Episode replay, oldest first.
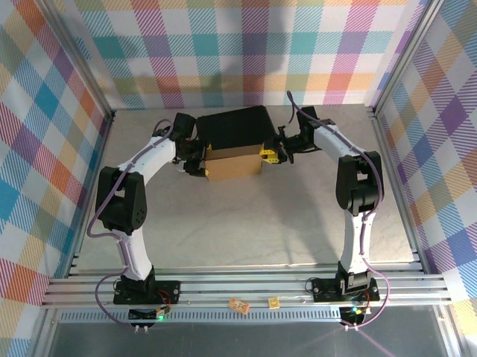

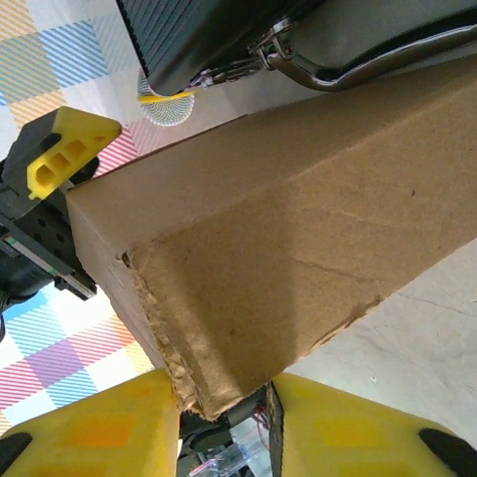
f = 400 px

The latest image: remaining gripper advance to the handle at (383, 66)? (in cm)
11.1
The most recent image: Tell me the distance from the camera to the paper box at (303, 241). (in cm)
8.4
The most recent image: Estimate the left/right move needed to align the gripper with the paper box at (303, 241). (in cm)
1.7 to the right
